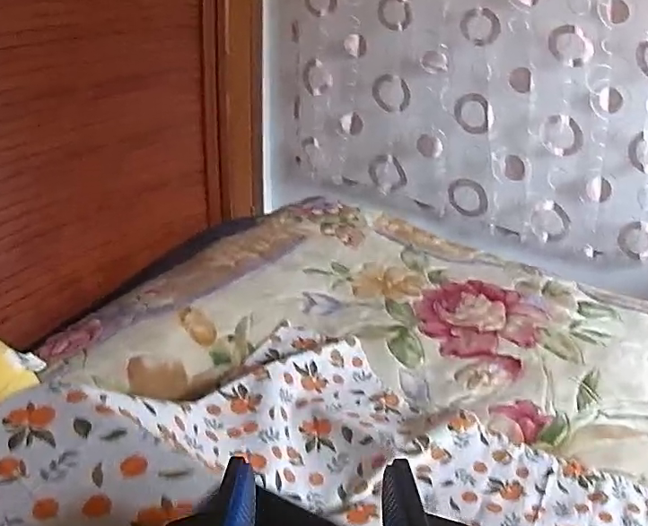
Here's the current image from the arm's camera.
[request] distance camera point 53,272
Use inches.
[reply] 38.9 in
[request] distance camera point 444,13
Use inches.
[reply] 72.0 in
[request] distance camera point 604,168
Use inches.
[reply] 68.6 in
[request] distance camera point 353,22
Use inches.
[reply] 79.2 in
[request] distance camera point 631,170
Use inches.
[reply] 66.6 in
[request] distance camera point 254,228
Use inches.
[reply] 53.1 in
